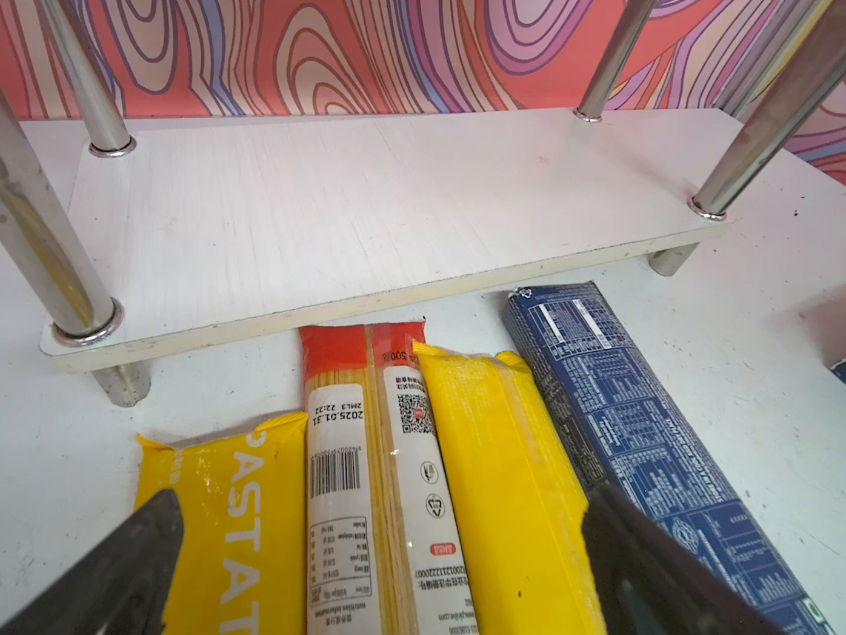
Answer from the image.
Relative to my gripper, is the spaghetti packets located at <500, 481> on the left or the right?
right
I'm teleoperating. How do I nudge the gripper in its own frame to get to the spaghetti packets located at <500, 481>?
6.5 cm to the right, 9.7 cm down, 8.6 cm forward.
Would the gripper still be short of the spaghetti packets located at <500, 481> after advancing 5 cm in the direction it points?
Yes.
